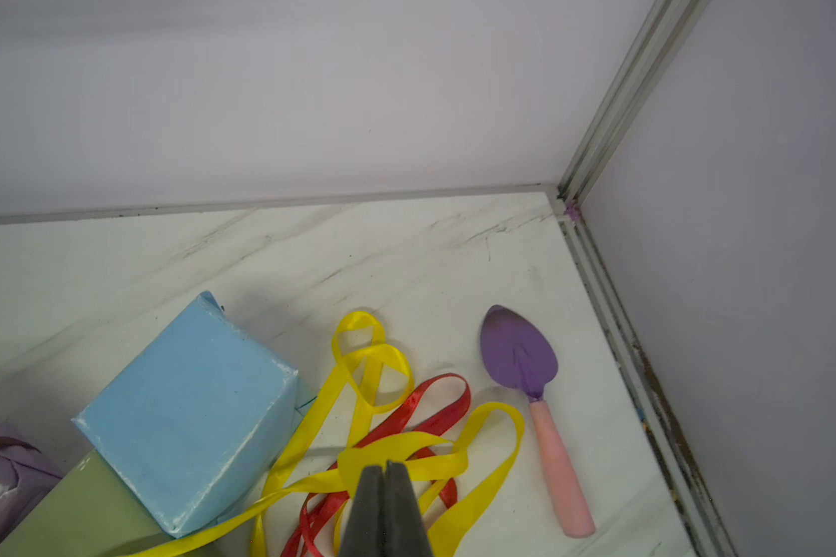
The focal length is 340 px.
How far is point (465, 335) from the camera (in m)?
0.383
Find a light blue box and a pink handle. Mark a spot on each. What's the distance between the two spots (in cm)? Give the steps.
Light blue box: at (188, 422), depth ~ 26.4 cm
Pink handle: at (568, 500), depth ~ 28.3 cm
Difference across the image ~ 31.7 cm
Depth difference = 28.3 - 26.4 = 1.9 cm
Straight-line distance = sqrt(difference across the image**2 + depth difference**2) = sqrt(31.7**2 + 1.9**2) = 31.8 cm
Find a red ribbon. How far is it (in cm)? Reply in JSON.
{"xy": [314, 518], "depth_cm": 28.7}
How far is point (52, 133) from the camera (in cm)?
40.4
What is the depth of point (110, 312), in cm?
40.1
